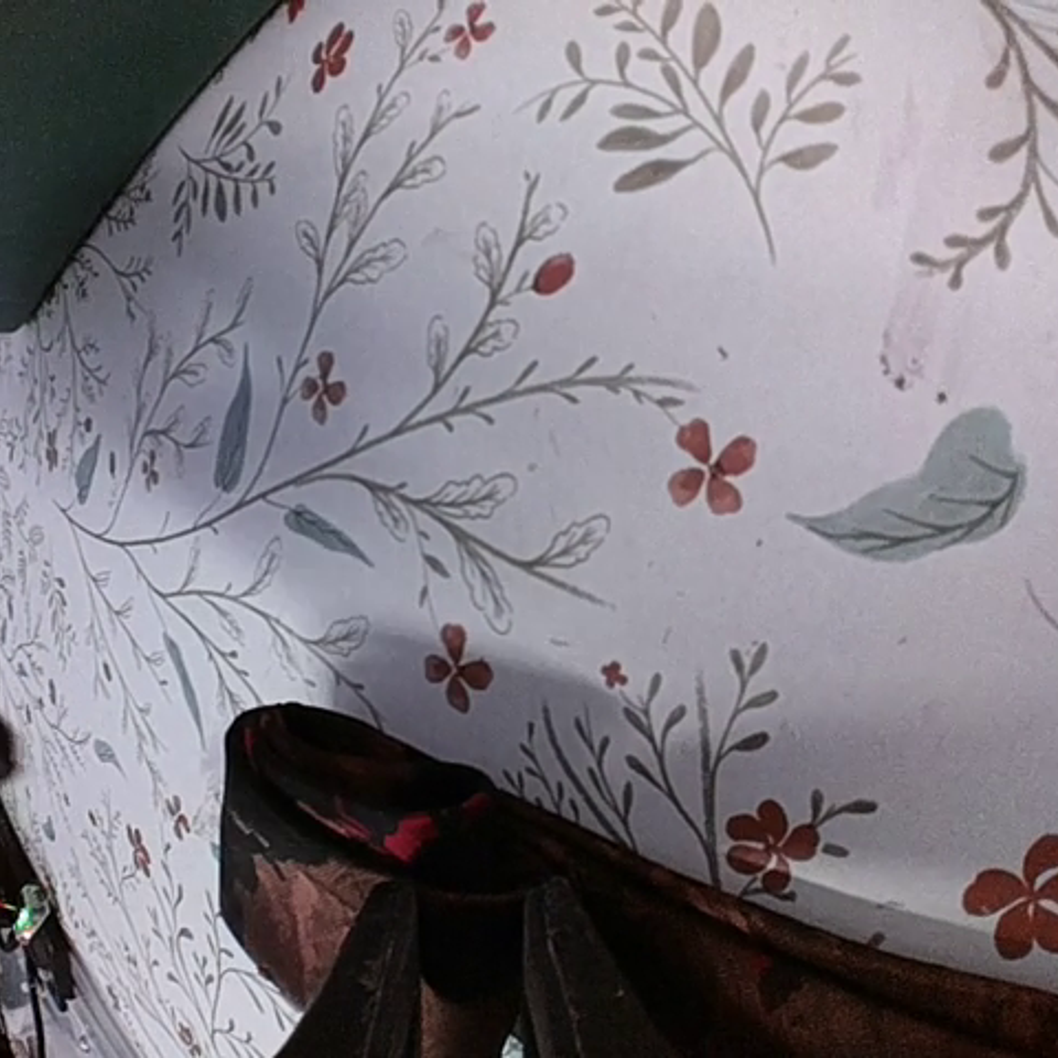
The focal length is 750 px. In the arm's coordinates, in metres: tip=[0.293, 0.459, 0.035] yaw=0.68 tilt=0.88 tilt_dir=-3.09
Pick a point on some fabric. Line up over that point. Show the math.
Fabric: pixel (472, 446)
Where the gripper would land: (537, 876)
Offset right in the picture ≈ -0.017 m
Offset up in the picture ≈ 0.065 m
Picture right, in the arm's axes = (cos(yaw), sin(yaw)) = (cos(0.68), sin(0.68)) = (0.778, 0.629)
Picture up, in the arm's axes = (-sin(yaw), cos(yaw)) = (-0.629, 0.778)
Move = offset right * picture right + offset up * picture up = -0.017 * (0.778, 0.629) + 0.065 * (-0.629, 0.778) = (-0.054, 0.040) m
Goal = tip + move = (0.293, 0.459) + (-0.054, 0.040) = (0.239, 0.499) m
Length of the move = sqrt((-0.054)^2 + 0.040^2) = 0.067 m
Lined up to begin with (within 0.02 m)? 0.067 >= 0.02, so no
